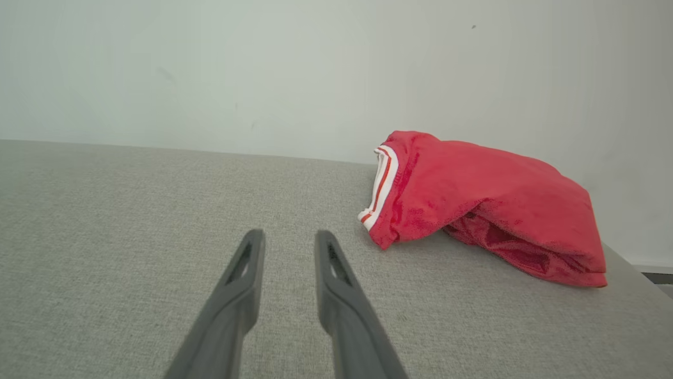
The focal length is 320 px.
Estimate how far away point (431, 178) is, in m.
0.28
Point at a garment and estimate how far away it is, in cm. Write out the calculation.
Position in the image: (492, 206)
Edge pixels: (373, 185), (597, 229)
Span in pixels = sqrt((597 - 373)**2 + (229 - 185)**2) = 228 px
Actual span ~ 18.5 cm
Distance from the camera = focal length * actual span / span in pixels = 320 * 18.5 / 228 = 26.0 cm
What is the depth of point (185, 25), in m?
0.55
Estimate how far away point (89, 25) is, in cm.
55.9
